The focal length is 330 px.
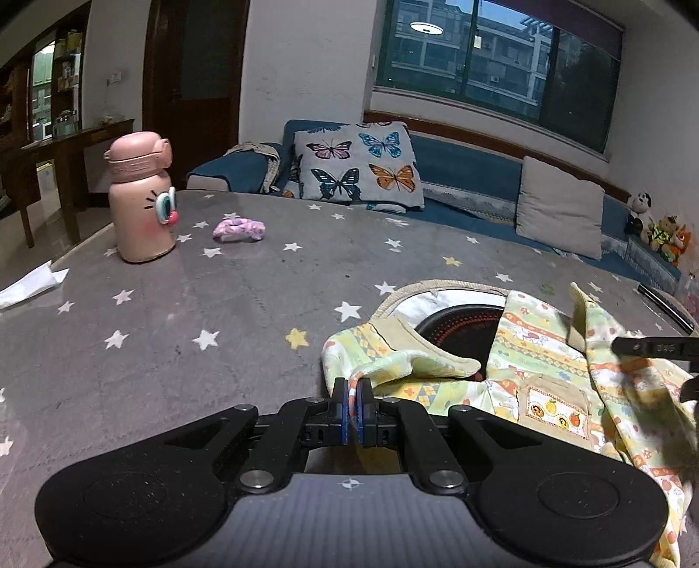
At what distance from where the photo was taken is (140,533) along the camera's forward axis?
0.036m

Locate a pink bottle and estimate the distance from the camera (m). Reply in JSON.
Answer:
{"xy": [139, 200], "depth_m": 0.291}

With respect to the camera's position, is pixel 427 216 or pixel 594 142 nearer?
pixel 427 216

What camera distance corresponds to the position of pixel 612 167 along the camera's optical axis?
73.83 inches

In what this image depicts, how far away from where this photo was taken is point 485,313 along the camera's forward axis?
13.24 inches

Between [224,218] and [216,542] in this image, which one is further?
[224,218]

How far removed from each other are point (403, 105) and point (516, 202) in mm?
1097

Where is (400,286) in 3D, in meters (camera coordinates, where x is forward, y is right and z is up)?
(0.353, 0.053, 0.023)

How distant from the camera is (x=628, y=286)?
478mm

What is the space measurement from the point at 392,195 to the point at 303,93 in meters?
0.903

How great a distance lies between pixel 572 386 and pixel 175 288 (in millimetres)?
395

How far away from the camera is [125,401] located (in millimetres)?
187

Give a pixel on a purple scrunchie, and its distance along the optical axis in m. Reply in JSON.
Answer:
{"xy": [240, 229], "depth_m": 0.386}

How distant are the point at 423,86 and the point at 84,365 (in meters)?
2.680

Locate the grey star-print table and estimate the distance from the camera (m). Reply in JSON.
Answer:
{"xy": [174, 327], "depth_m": 0.256}

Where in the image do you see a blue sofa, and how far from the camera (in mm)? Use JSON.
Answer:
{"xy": [472, 166], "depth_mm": 1602}

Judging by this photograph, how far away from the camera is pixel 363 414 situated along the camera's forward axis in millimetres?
109

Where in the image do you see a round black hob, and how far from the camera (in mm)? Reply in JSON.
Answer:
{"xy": [458, 327], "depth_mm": 312}

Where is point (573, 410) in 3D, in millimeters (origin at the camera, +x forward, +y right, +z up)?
(210, 179, -84)

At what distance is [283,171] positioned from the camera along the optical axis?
155.1 cm

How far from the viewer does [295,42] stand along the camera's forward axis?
4.695 feet
